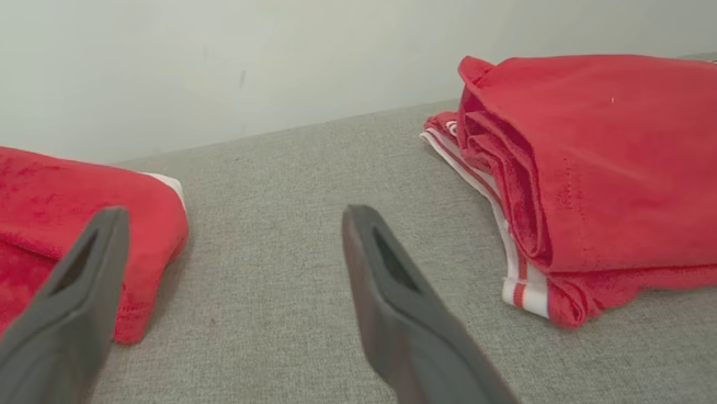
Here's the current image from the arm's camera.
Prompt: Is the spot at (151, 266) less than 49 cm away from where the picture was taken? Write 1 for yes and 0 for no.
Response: 1

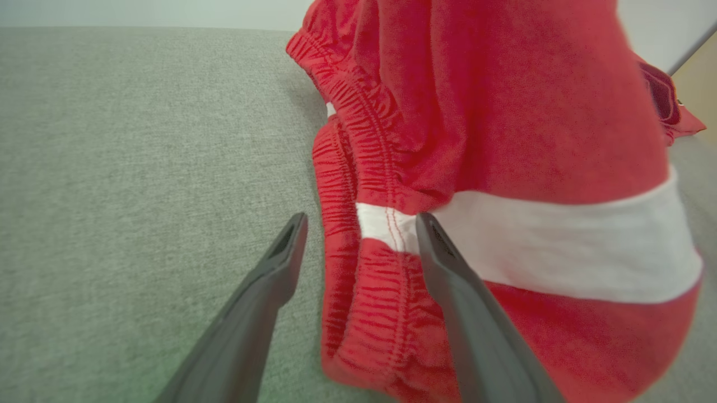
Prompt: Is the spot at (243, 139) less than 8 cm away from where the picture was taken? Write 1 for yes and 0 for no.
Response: 0

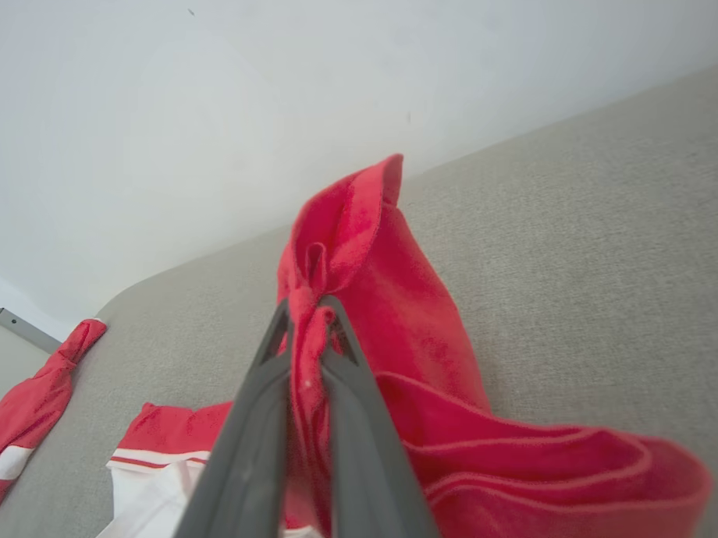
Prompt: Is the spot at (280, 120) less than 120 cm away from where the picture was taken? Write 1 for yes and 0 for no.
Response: 1

